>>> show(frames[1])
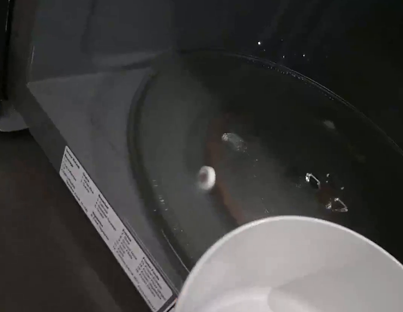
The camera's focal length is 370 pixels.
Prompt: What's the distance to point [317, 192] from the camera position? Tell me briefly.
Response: Approximately 29.1 cm.

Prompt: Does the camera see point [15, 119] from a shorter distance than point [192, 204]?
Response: No.

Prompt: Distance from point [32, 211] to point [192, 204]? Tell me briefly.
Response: 10.7 cm

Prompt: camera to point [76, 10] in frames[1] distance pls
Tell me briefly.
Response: Its depth is about 24.1 cm.

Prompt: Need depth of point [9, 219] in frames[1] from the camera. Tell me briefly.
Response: 22.0 cm or so.

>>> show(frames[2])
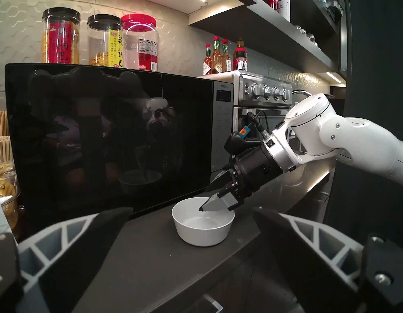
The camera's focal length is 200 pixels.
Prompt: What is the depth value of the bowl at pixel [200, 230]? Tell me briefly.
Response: About 32.0 cm.

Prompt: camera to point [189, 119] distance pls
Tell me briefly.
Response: 46.7 cm or so.

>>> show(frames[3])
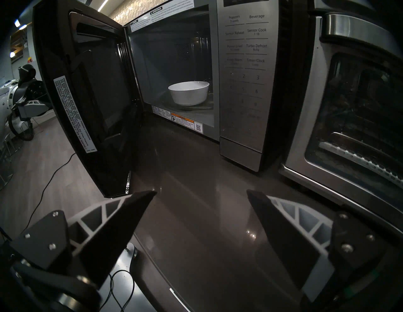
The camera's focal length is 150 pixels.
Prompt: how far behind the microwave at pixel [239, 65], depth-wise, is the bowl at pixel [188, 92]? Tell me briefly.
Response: Around 19.6 cm deeper.

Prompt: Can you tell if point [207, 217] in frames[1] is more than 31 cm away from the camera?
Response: No.

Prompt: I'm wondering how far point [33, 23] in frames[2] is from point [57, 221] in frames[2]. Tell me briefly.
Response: Around 61.5 cm, point to point.

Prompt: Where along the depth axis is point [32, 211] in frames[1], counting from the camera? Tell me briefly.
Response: Its depth is about 23.1 cm.

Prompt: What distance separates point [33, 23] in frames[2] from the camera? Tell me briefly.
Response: 46.9 cm from the camera.

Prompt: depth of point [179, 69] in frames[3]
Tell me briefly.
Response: The depth is 61.0 cm.

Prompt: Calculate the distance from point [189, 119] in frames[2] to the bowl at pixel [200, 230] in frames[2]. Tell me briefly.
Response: Best guess: 25.7 cm.

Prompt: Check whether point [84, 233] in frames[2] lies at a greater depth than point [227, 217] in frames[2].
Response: No.

